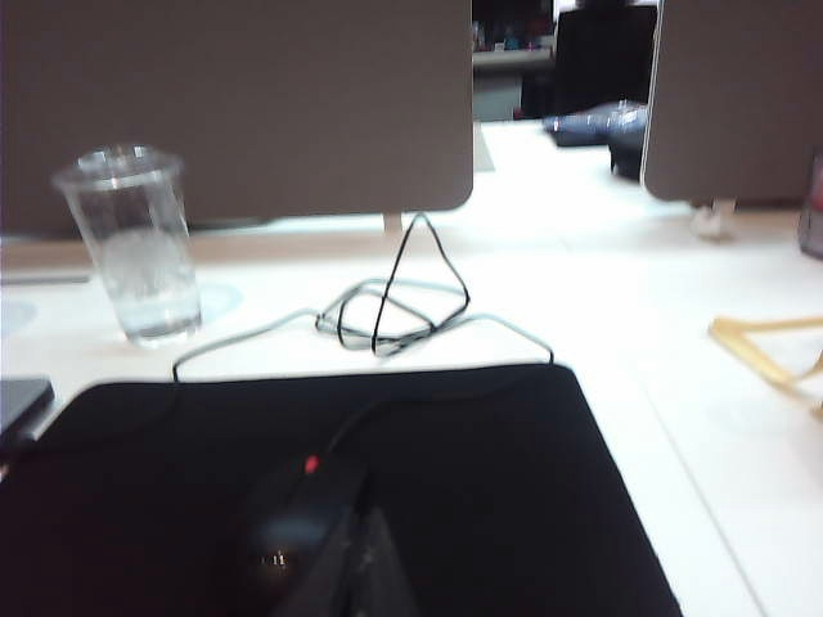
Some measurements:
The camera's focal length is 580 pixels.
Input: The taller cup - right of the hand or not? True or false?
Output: false
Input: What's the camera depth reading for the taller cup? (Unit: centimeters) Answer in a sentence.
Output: Measured from the camera, the taller cup is 45.3 centimeters away.
